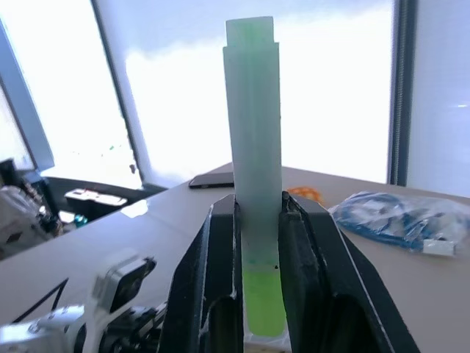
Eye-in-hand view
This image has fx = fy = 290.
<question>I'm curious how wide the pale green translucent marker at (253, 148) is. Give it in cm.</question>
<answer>1.4cm</answer>
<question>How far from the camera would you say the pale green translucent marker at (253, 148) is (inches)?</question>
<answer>3.3in</answer>
